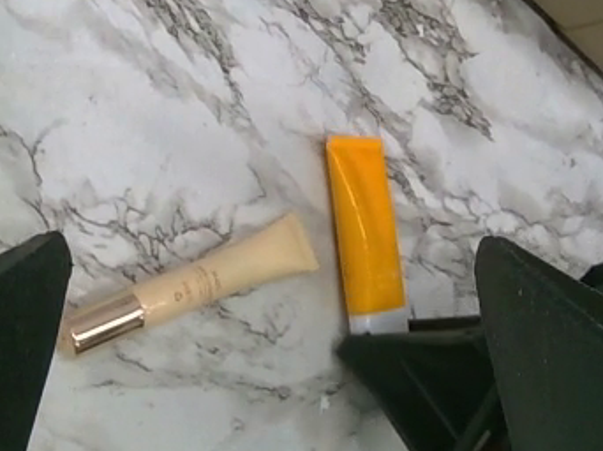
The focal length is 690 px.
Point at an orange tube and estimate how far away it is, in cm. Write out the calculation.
Position in the image: (364, 247)
Opposite edges: (335, 238), (395, 230)
Apparent span = sqrt((395 - 335)^2 + (238 - 230)^2) = 61 px
Actual span: about 3.2 cm
Depth = focal length * actual span / apparent span = 690 * 3.2 / 61 = 36.2 cm
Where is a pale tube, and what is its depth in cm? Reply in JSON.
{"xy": [196, 288], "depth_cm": 28.1}
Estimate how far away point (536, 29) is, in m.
0.510
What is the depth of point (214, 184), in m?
0.315
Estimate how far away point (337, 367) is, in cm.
35.1
